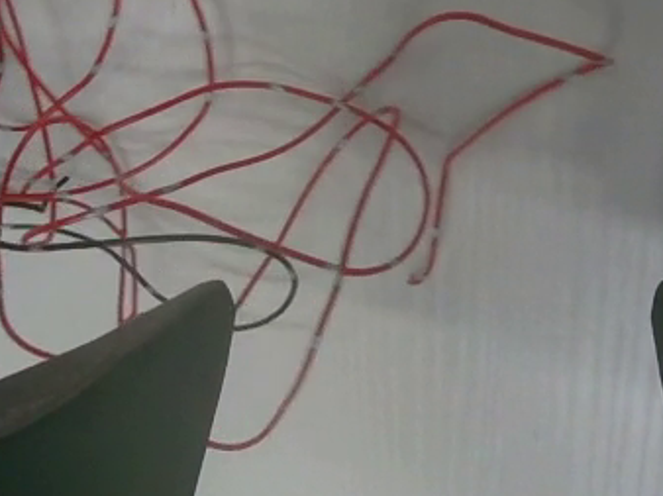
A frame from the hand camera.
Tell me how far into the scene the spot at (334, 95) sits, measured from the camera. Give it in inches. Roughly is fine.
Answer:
~7 inches
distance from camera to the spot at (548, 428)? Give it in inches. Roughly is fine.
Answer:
~8 inches
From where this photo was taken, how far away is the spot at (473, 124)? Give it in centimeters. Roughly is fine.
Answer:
~16 centimeters
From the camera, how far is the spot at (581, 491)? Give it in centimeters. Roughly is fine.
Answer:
~20 centimeters
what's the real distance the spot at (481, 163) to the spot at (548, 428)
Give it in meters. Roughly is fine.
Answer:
~0.07 meters
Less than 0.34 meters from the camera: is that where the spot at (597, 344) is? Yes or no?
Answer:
yes
